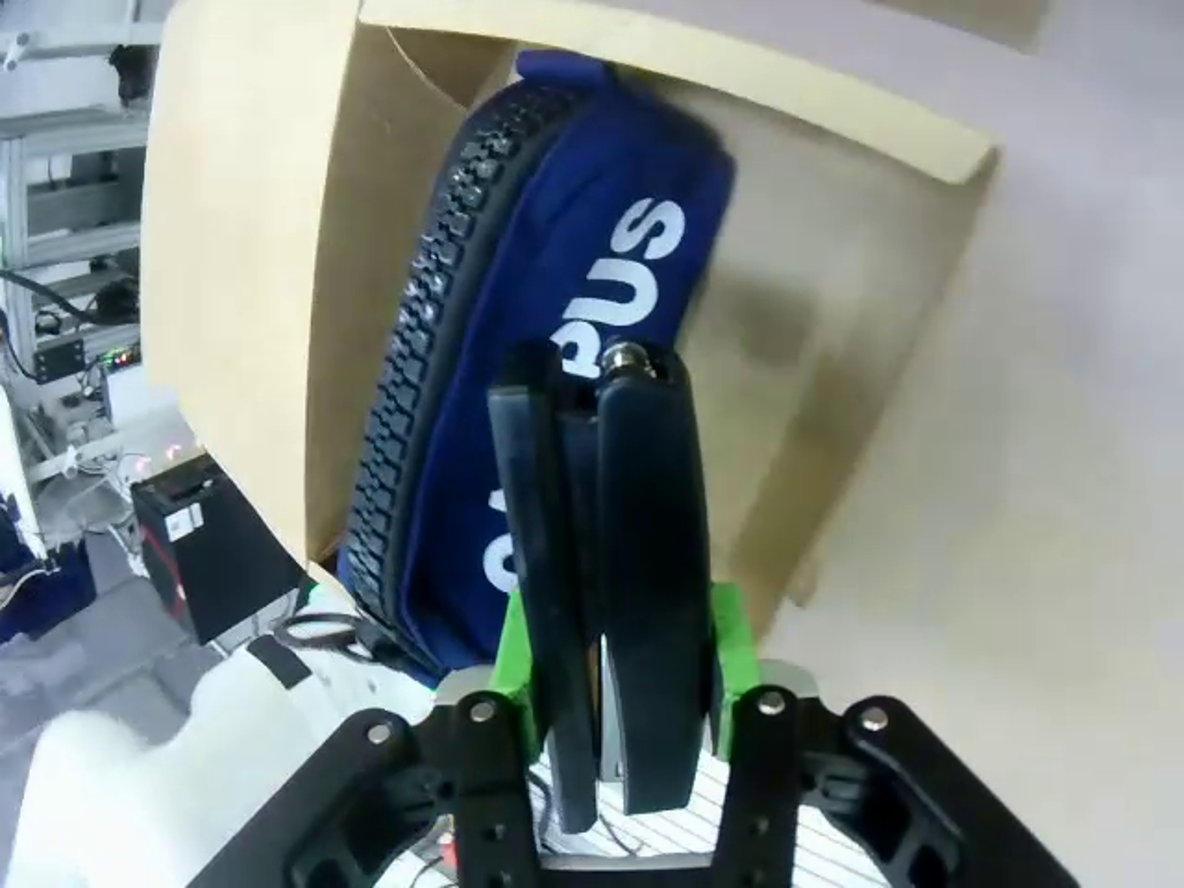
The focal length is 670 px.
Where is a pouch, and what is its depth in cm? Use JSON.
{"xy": [557, 278], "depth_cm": 18.6}
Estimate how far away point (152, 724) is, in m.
2.684
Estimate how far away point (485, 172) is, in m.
0.158
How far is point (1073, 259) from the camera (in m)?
0.166
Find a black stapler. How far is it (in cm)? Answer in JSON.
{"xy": [620, 537], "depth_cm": 11.2}
